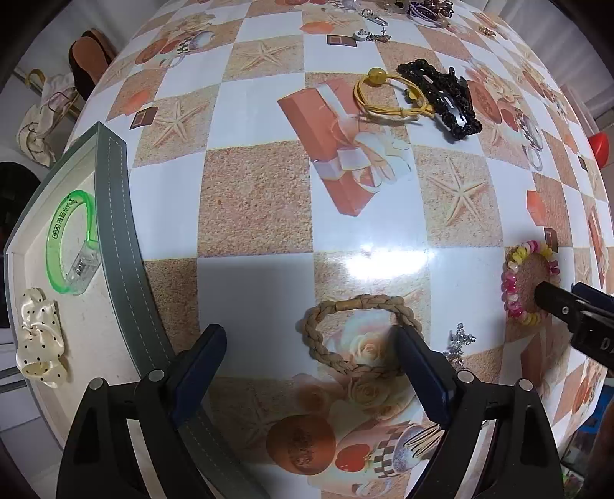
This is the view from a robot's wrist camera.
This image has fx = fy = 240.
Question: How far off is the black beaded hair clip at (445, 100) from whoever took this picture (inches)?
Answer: 4.6 in.

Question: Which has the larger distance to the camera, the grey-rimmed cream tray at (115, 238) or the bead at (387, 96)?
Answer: The bead.

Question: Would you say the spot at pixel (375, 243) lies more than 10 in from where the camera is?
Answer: No.

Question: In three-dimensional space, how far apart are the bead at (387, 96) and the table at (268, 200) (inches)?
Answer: 4.5 in.

